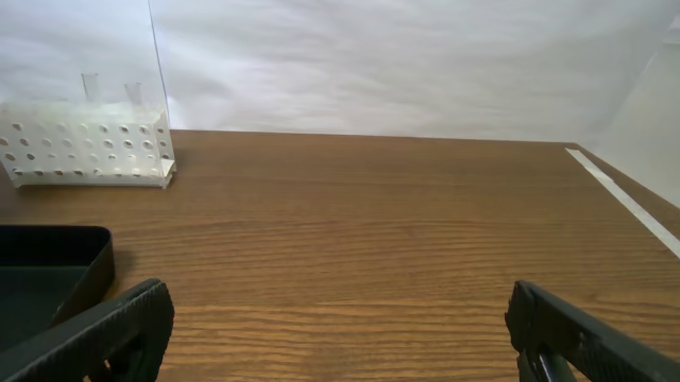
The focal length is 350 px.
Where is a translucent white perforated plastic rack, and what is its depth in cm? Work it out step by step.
Pixel: (88, 143)
Endpoints: (87, 105), (87, 184)
Apparent span = 184 − 105 = 79 px
Actual span ≈ 9.8 cm
Depth = focal length × actual span ÷ apparent span = 350 × 9.8 ÷ 79 = 43.4 cm
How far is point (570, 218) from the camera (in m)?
0.460
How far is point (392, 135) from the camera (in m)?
0.649
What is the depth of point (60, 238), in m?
0.302
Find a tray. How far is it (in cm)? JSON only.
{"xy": [57, 271], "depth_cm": 31.0}
